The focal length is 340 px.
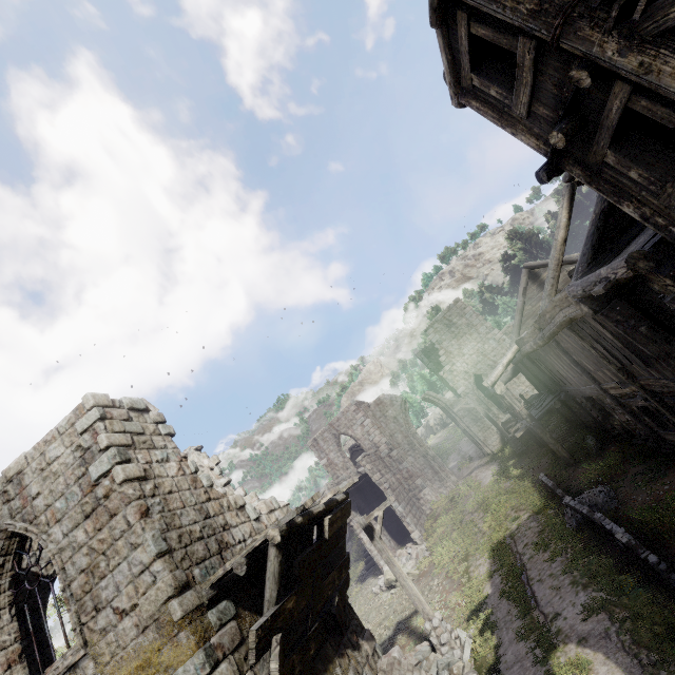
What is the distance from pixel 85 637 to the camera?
6.30m

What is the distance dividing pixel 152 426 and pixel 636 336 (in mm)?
11788

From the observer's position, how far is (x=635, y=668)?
6250 mm

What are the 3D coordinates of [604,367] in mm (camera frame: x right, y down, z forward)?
(8083, 909, 10203)

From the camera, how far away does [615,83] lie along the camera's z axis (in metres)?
4.44

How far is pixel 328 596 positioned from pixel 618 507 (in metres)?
9.40

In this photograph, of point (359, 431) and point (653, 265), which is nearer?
point (653, 265)

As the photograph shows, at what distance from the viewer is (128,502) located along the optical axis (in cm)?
686

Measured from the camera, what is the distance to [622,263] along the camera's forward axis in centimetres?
604

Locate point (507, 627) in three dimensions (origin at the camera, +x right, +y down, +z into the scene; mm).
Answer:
(4909, 8344, 9727)

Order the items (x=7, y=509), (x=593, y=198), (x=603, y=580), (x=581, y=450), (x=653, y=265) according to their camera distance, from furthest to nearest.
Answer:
1. (x=593, y=198)
2. (x=581, y=450)
3. (x=603, y=580)
4. (x=7, y=509)
5. (x=653, y=265)

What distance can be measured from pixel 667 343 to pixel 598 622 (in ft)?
21.1

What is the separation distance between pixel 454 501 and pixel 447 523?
3176 mm

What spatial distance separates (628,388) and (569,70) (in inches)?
353

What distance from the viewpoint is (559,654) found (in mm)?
7770

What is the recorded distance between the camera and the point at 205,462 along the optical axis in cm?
1281

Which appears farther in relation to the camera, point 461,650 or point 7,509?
point 461,650

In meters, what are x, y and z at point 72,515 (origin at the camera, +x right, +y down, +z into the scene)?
(-5.62, 3.77, 7.15)

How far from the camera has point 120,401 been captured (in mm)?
8711

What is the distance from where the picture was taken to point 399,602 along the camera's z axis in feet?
56.4

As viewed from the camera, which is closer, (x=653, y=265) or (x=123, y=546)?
(x=653, y=265)

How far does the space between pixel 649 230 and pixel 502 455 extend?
20167mm

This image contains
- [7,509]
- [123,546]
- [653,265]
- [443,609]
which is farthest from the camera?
[443,609]
